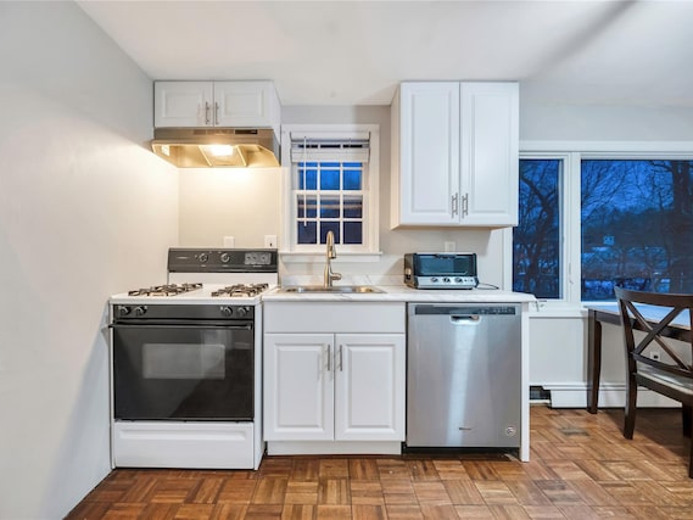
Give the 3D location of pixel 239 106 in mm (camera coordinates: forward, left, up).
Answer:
(2166, 693, 986)

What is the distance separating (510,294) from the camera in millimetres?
1983

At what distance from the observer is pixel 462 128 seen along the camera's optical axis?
87.1 inches

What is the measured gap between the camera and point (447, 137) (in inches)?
87.1

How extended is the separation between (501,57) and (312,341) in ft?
6.30

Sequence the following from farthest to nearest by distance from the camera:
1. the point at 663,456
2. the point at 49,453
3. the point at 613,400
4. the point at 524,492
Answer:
the point at 613,400 > the point at 663,456 > the point at 524,492 > the point at 49,453

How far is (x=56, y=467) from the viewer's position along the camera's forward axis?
4.45 ft

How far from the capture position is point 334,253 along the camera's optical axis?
2348 mm

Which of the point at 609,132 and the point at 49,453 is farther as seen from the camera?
the point at 609,132

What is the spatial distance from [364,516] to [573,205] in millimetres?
2604

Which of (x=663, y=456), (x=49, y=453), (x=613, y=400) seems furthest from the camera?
(x=613, y=400)

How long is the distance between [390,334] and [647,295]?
1458 millimetres

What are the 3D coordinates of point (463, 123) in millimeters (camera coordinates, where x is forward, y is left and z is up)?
(2212, -741, 870)

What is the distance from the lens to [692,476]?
1.80 m

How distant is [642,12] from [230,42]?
2.00 m

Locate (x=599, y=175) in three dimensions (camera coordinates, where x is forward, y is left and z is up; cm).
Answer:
(280, -200, 67)

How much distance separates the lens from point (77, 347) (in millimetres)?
1477

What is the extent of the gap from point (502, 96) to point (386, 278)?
1.42m

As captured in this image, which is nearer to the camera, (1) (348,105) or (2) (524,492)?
(2) (524,492)

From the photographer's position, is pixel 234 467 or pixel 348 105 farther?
pixel 348 105

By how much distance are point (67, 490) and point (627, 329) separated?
3059mm

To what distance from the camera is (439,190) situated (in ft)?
7.34

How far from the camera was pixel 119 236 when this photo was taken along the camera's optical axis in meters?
1.78
